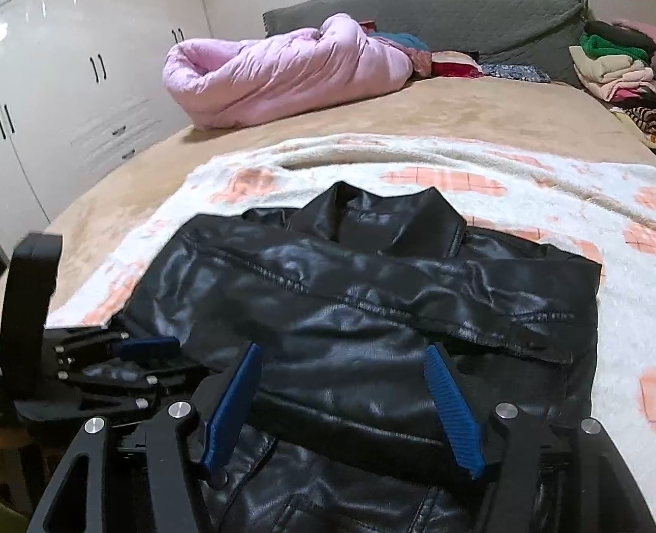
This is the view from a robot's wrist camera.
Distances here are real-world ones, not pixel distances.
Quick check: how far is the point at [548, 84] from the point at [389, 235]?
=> about 1.489 m
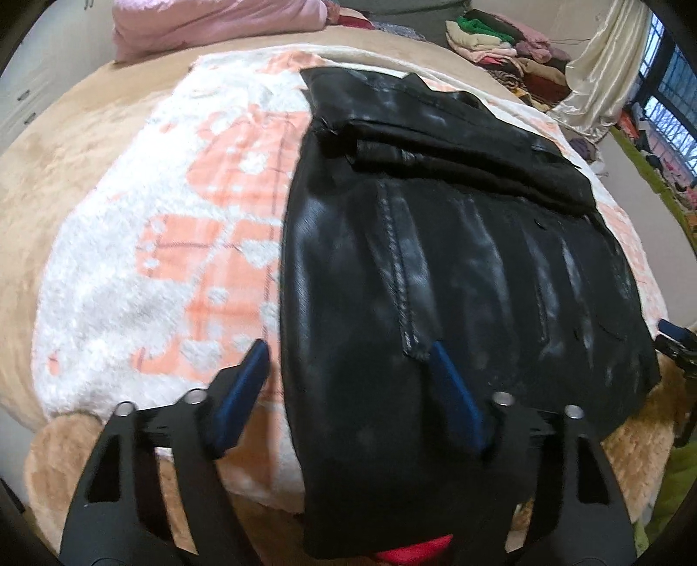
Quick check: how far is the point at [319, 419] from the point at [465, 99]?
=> about 0.522 m
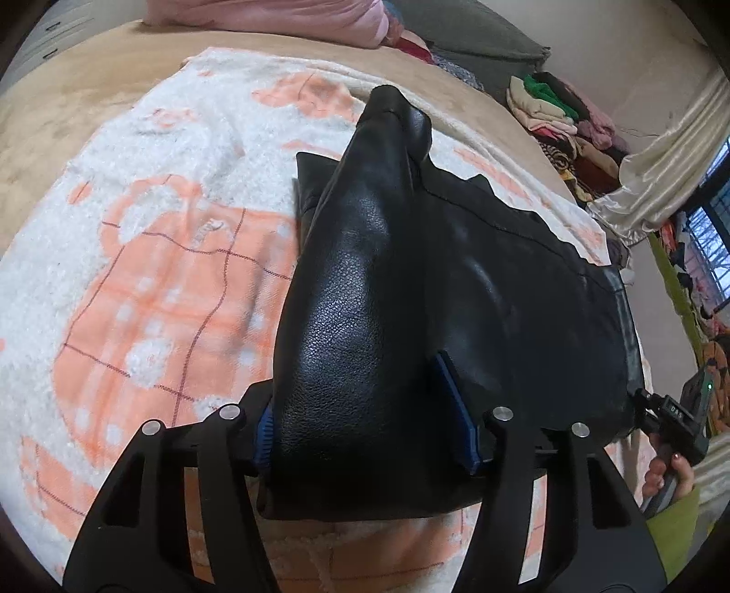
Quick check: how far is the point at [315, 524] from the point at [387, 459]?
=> about 0.056 m
